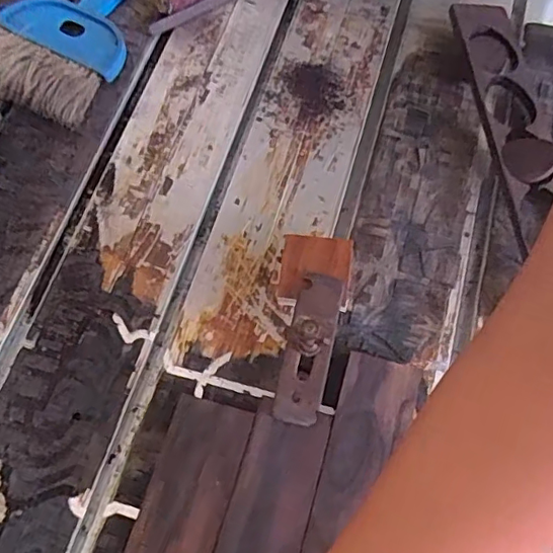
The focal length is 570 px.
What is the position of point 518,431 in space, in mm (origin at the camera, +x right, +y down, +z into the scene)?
(91, 58, 213)

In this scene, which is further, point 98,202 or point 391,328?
point 98,202

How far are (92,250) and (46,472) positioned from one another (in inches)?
6.20

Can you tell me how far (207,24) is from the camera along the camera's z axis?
51.4cm

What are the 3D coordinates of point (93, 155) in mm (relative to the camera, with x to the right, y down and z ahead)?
(-148, -98, 459)

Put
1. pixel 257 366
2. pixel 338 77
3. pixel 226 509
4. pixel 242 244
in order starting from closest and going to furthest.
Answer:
1. pixel 226 509
2. pixel 257 366
3. pixel 242 244
4. pixel 338 77

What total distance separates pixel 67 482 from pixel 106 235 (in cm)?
17.6

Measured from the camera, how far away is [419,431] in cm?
25.3

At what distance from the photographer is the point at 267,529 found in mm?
337

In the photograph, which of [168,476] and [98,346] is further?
[98,346]

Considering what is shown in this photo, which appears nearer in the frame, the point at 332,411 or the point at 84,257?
the point at 332,411

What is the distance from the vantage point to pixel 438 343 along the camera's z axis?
1.282 feet

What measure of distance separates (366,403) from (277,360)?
2.61 inches

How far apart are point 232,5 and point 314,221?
23.8 cm

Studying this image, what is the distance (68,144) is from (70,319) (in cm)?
15.0

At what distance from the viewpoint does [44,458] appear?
36.4 cm

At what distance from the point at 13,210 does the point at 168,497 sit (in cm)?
25.0

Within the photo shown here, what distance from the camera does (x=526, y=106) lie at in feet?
1.495

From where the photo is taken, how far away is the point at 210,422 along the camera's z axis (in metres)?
0.359

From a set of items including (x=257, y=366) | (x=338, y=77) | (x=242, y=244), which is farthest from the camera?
(x=338, y=77)

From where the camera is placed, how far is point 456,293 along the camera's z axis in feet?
1.328

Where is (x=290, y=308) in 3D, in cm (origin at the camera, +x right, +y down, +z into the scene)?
(1.0, 2.3, 40.3)

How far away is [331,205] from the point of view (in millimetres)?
437
